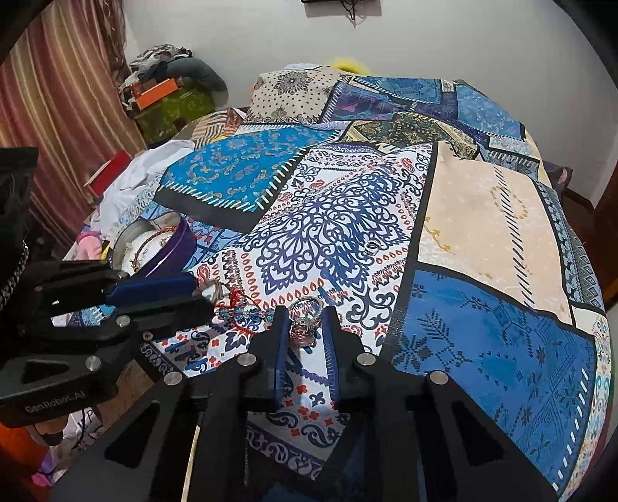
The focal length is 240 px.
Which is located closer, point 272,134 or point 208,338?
point 208,338

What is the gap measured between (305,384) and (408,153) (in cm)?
21.8

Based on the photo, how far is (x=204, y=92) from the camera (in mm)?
1332

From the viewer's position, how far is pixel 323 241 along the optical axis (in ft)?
0.501

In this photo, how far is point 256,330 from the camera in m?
0.129

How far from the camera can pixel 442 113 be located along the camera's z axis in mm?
437

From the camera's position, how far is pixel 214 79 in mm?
1231

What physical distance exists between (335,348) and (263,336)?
1.17 inches

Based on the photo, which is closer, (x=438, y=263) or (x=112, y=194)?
(x=438, y=263)

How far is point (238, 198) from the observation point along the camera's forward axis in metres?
0.270

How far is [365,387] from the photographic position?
6.8 centimetres

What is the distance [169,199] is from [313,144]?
226mm

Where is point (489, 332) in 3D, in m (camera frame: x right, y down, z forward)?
(0.101, 0.041, 0.094)

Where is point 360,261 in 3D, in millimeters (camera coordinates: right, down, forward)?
(38, 3, 148)

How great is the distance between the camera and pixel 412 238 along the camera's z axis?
15.8 cm

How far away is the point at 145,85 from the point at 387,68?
1.483m

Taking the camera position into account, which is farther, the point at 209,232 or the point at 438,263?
the point at 209,232

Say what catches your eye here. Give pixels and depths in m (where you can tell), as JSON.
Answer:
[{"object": "red charm", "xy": [303, 328], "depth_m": 0.125}, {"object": "red bead string", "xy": [239, 308]}, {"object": "lone small ring", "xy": [373, 246]}]
